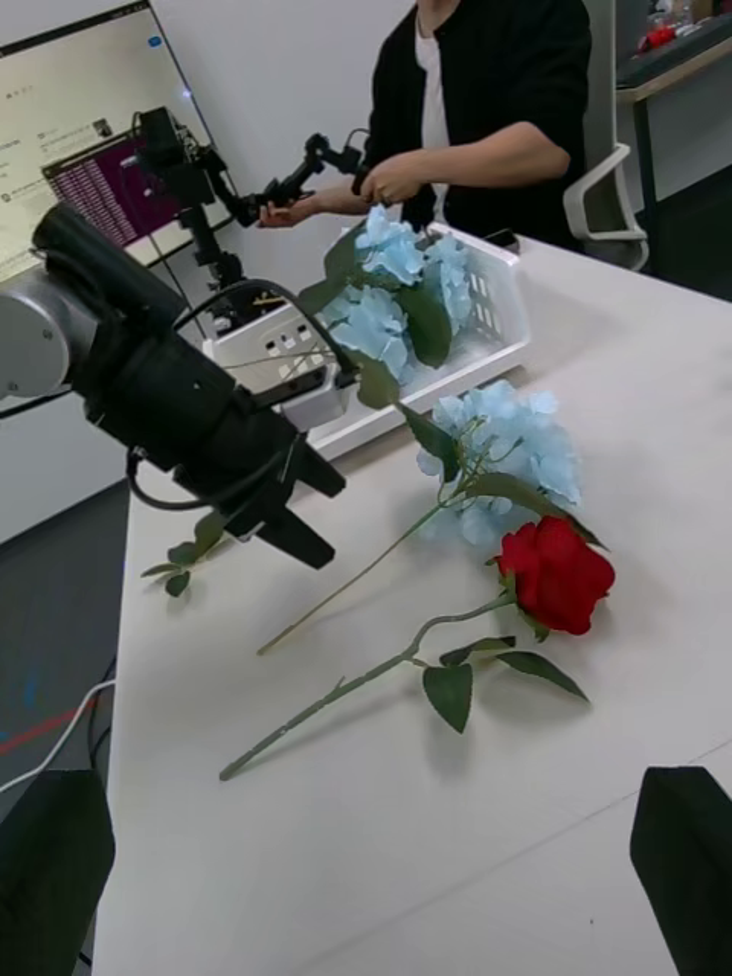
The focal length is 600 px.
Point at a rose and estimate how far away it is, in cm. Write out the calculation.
Position in the image: (558, 571)
Edges: (513, 532), (592, 613)
Size in the image = sqrt((592 - 513)^2 + (613 - 532)^2) = 113 px
Physical size: about 7.3 cm
Depth = focal length * physical size / size in the image = 600 * 7.3 / 113 = 38.8 cm
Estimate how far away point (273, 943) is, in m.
0.34
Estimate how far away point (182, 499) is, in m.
0.77
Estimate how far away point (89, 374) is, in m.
0.37
